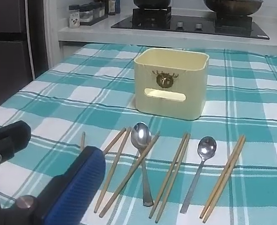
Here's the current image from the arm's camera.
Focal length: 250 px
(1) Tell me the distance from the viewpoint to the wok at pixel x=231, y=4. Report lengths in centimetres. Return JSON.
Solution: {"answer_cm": 102.4}
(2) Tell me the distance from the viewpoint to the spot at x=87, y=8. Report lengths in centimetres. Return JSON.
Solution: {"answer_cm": 118.5}
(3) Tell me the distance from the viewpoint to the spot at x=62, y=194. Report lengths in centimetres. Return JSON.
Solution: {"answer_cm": 9.2}
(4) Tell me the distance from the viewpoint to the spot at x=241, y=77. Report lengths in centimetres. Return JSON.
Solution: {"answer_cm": 76.6}
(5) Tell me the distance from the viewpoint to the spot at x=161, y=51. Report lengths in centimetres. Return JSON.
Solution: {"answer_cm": 63.5}
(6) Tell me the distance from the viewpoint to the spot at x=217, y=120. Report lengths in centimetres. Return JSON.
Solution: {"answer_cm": 56.0}
